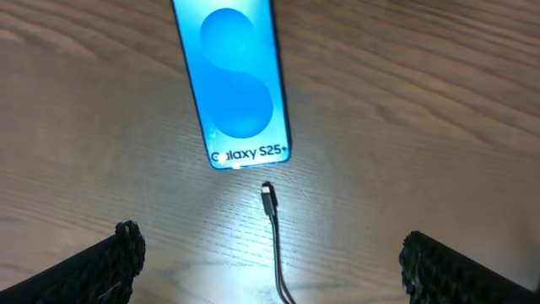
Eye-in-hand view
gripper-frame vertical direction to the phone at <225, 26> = up
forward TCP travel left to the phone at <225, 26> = 157 mm
